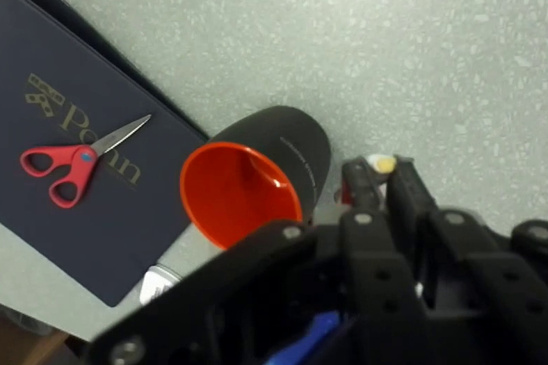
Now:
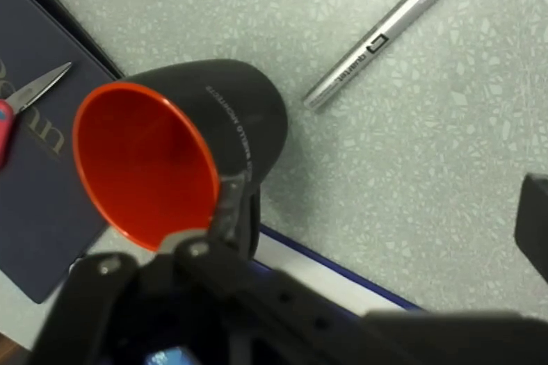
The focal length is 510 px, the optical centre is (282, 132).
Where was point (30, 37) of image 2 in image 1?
[112, 95]
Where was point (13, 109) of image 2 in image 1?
[97, 152]
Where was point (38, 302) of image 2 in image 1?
[112, 306]
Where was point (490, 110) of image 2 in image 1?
[484, 135]
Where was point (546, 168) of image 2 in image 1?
[526, 174]
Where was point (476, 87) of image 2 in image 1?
[473, 120]
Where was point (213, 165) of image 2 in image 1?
[296, 195]
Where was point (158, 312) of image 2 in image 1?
on the gripper
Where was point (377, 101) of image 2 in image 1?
[400, 132]
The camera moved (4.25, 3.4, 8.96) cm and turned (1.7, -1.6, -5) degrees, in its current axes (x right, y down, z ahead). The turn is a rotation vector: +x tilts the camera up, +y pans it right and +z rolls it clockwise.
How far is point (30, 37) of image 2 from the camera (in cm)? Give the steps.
Match in image 1: (112, 95)
Lens distortion: small
With the camera's turn undone = (112, 95) rotated by (-1.7, 1.6, 5) degrees = (131, 97)
Disparity in x = 131 - 30 = 101 px
Pixels from centre = 131 - 282 = -151 px
Depth = (focal length * move right - pixels from centre * move ahead) / disparity = (510 * 4.25 - (-151) * 8.96) / 101 = (2167.5 - (-1352.96)) / 101 = 3520.46 / 101 = 34.9 cm
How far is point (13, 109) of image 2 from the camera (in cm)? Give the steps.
Match in image 1: (97, 152)
Lens distortion: small
With the camera's turn undone = (97, 152) rotated by (-1.7, 1.6, 5) degrees = (111, 151)
Disparity in x = 111 - 13 = 98 px
Pixels from centre = 111 - 282 = -171 px
Depth = (focal length * move right - pixels from centre * move ahead) / disparity = (510 * 4.25 - (-171) * 8.96) / 98 = (2167.5 - (-1532.16)) / 98 = 3699.66 / 98 = 37.8 cm
